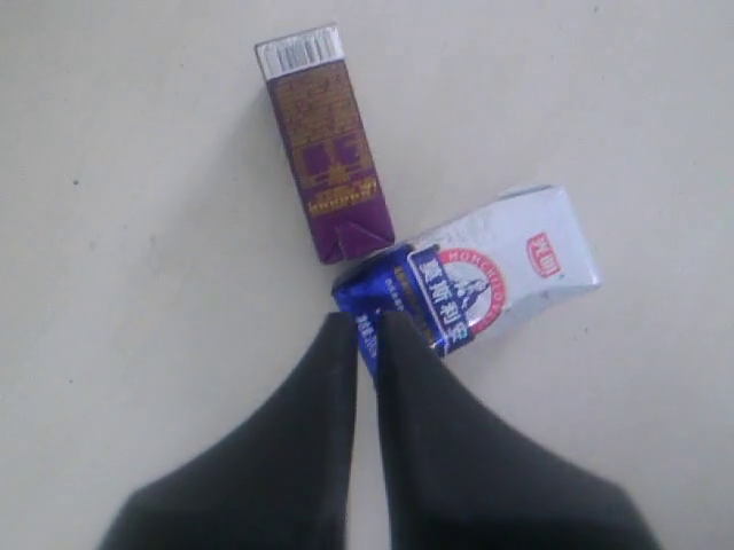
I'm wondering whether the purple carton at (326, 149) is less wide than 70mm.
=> yep
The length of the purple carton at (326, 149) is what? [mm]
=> 86mm
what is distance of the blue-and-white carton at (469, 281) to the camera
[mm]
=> 220mm
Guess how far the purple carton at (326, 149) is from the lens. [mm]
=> 212mm
